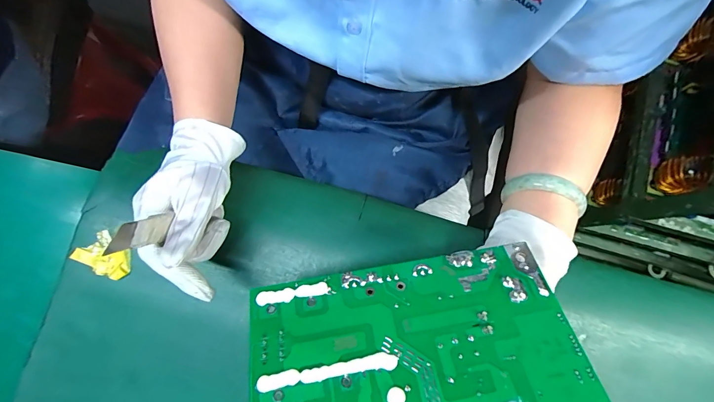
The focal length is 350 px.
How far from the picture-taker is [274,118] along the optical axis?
504 millimetres

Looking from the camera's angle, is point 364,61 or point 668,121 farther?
point 668,121

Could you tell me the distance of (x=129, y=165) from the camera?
0.356 meters

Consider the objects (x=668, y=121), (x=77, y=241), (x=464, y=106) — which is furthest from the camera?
(x=668, y=121)

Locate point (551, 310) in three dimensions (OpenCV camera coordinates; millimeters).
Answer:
(125, 71, 225)

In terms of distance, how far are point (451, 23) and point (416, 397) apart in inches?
10.10

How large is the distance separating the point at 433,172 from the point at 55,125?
0.685 metres

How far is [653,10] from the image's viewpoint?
0.798 feet

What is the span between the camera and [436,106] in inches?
17.06

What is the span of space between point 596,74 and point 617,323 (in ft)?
0.735

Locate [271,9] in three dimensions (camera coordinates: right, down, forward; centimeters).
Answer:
(-7.8, -17.4, 31.7)

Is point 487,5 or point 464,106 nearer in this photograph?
point 487,5

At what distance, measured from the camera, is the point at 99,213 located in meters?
0.331

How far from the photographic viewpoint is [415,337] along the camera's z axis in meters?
0.218

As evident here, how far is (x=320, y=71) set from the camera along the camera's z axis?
407 millimetres

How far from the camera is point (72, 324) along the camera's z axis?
0.314m

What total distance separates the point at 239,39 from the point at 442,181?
28.5 cm

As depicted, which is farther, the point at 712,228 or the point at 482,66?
the point at 712,228

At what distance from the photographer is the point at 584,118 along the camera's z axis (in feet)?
1.042

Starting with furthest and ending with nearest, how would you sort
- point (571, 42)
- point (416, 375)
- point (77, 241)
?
point (77, 241) → point (571, 42) → point (416, 375)

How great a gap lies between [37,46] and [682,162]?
990 millimetres

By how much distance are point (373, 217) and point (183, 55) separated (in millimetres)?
242

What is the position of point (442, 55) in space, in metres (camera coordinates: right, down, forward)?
(0.072, -0.122, 0.292)
